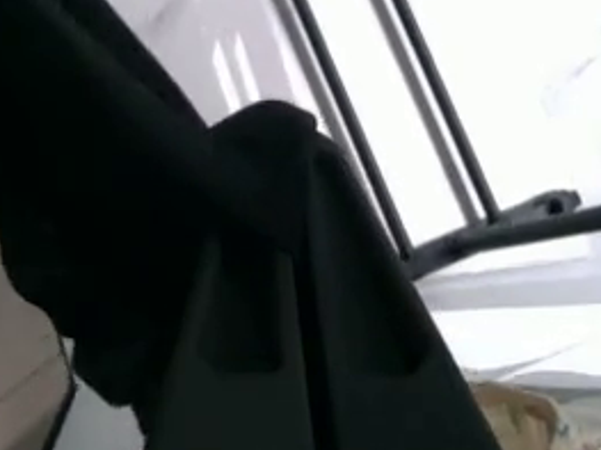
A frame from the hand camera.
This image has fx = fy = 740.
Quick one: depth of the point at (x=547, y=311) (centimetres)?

104.7

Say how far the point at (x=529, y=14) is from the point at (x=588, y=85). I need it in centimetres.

13.5

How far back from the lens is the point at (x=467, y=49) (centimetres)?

105.5

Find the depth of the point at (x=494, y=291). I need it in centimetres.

102.5

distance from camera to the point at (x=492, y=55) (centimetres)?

106.6

